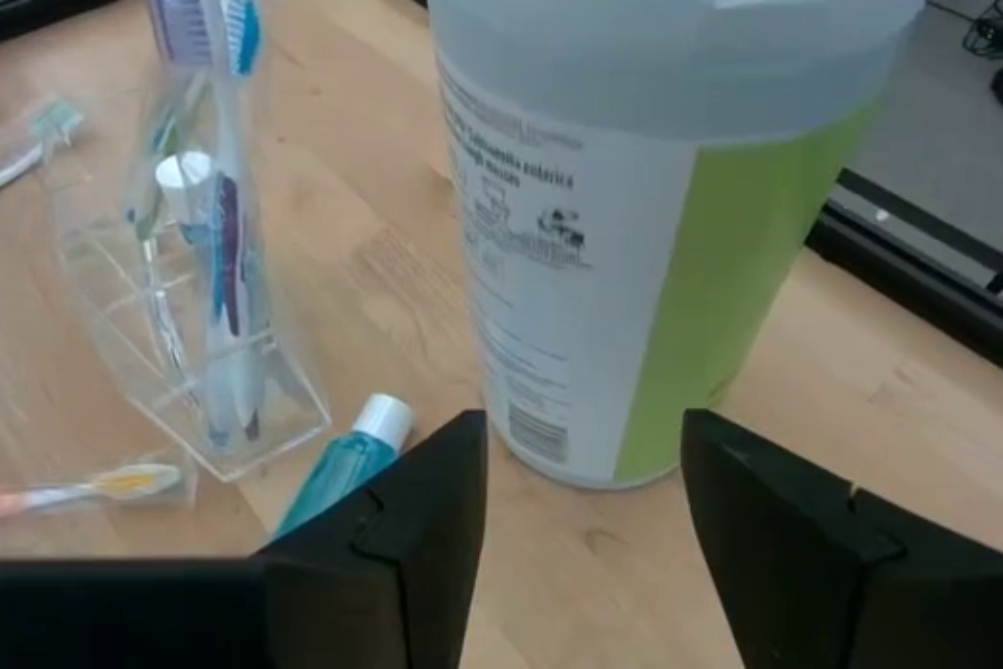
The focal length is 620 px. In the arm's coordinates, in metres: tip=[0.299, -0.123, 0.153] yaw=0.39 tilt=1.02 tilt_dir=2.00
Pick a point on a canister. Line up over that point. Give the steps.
Canister: pixel (647, 209)
Going straight down, the gripper lands at: (579, 628)
Error right in the image ≈ 0.015 m
Error up in the image ≈ 0.044 m
Image right, in the arm's axes = (cos(yaw), sin(yaw)) = (cos(0.39), sin(0.39)) = (0.925, 0.380)
Image up, in the arm's axes = (-sin(yaw), cos(yaw)) = (-0.380, 0.925)
Move = error right × image right + error up × image up = 0.015 × (0.925, 0.380) + 0.044 × (-0.380, 0.925) = (-0.003, 0.046) m
Goal = tip + move = (0.299, -0.123) + (-0.003, 0.046) = (0.296, -0.077) m
Distance to move = √((-0.003)² + 0.046²) = 0.046 m
Lined up already (within 0.02 m)? 0.046 ≥ 0.02, so no
